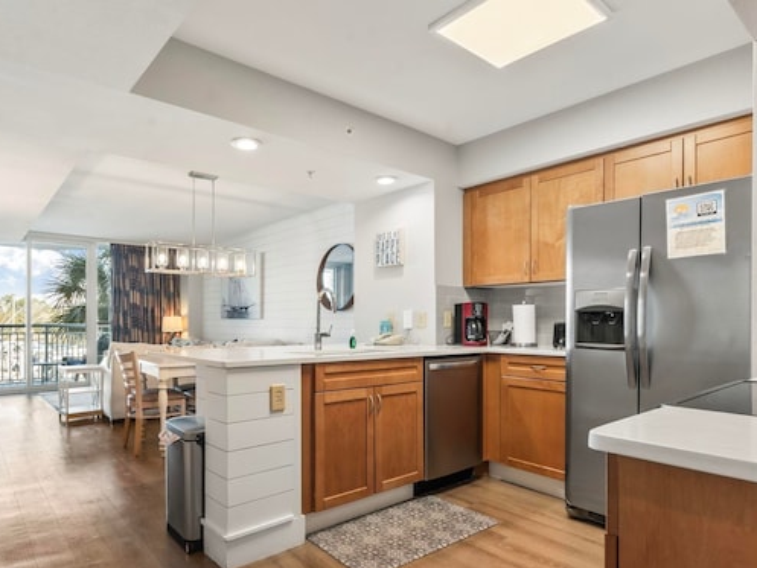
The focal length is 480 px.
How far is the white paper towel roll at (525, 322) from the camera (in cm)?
356.2
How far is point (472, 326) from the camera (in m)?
3.863
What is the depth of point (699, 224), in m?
2.381
